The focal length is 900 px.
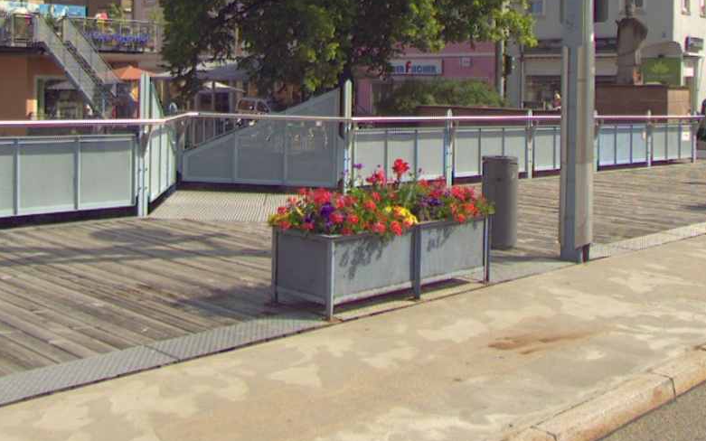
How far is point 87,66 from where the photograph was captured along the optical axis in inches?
1410

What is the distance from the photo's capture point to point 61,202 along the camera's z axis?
8691mm

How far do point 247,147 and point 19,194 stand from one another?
385 cm

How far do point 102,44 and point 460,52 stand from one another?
1709cm

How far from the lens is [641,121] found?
20617 mm

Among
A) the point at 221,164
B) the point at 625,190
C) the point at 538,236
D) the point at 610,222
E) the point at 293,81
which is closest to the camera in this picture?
the point at 538,236

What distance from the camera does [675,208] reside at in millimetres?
11429

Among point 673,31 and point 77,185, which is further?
point 673,31

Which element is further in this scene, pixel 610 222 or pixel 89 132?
pixel 610 222

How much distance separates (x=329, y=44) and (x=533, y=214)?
14396 mm

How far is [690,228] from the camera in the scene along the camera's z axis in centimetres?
980

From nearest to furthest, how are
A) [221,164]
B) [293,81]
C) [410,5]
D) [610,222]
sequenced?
[610,222], [221,164], [410,5], [293,81]

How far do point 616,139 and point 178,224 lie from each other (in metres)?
10.9

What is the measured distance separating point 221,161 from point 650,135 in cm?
1020

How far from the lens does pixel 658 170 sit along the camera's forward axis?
1705 centimetres

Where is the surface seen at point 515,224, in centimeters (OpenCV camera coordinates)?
(158, 2, 915)

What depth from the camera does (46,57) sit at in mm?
37267

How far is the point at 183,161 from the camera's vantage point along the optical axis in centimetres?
1163

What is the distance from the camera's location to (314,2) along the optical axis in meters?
23.3

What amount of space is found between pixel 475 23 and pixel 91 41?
19.7 meters

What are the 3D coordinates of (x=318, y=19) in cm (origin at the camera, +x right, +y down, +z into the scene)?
(-92, -516, 2360)

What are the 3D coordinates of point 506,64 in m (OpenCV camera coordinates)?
(5.01, -4.93, 29.76)

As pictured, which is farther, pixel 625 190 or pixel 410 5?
pixel 410 5
